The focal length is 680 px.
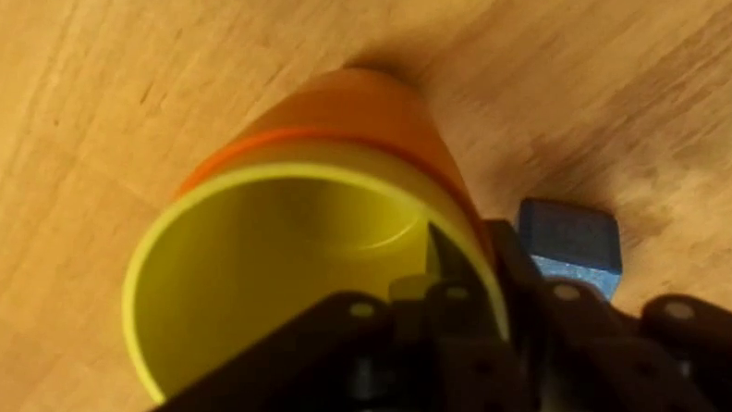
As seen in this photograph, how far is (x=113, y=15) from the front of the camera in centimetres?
23.6

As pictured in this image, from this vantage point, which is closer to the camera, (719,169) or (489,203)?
(719,169)

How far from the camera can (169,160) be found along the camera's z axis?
0.891ft

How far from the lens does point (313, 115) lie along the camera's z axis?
0.157 metres

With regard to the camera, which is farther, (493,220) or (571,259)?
(571,259)

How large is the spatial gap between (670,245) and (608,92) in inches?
2.60

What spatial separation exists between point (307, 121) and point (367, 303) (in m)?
0.048

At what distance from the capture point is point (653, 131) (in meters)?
0.218

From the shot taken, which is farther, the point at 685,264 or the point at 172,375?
the point at 685,264

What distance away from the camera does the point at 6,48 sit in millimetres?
256

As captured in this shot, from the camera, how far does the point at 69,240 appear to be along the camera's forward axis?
316mm

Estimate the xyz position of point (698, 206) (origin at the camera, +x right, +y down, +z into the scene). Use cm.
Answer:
(11.2, 0.0, 23.2)

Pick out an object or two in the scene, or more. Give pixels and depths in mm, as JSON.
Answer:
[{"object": "small blue block", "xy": [569, 243], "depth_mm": 229}, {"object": "yellow cup", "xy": [270, 266], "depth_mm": 210}]

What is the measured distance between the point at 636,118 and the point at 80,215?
0.234 m

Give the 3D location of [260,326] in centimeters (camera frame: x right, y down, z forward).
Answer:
(-3.0, 3.4, 19.3)

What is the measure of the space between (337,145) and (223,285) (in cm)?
6.7

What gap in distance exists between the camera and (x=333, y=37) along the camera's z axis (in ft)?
0.731

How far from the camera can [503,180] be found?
0.243 metres
